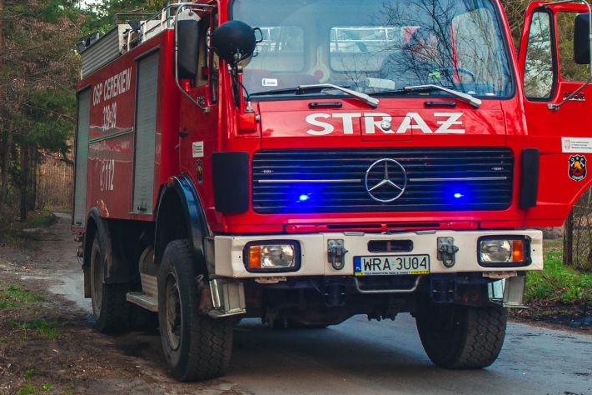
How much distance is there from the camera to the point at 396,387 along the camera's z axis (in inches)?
336

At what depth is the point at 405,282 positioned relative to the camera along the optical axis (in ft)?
26.8

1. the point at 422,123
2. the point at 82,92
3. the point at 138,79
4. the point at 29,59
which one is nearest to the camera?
the point at 422,123

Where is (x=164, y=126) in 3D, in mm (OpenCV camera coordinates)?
(-1167, -631, 9365)

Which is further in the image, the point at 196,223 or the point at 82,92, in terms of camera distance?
the point at 82,92

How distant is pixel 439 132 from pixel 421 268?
40.5 inches

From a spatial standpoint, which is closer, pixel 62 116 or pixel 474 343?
pixel 474 343

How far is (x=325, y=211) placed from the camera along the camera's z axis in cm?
798

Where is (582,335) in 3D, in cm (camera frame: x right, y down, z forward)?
(315, 151, 1207)

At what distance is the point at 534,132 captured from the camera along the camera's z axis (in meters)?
9.22

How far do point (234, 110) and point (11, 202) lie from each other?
136 feet

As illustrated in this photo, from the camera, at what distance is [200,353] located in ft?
27.8

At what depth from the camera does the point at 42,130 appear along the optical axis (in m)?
39.3

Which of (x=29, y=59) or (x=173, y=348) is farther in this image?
(x=29, y=59)

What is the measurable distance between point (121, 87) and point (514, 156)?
4.65m

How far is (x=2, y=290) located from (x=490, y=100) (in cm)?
1216

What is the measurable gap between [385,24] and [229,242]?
221 centimetres

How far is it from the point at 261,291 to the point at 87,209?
5324 mm

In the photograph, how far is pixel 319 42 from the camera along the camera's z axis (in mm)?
8332

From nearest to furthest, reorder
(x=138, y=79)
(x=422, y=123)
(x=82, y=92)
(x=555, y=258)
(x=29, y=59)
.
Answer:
1. (x=422, y=123)
2. (x=138, y=79)
3. (x=82, y=92)
4. (x=555, y=258)
5. (x=29, y=59)

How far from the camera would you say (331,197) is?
26.2 ft

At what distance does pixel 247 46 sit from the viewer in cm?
787

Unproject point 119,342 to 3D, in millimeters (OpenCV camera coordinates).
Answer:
(-1877, 1545, 11286)
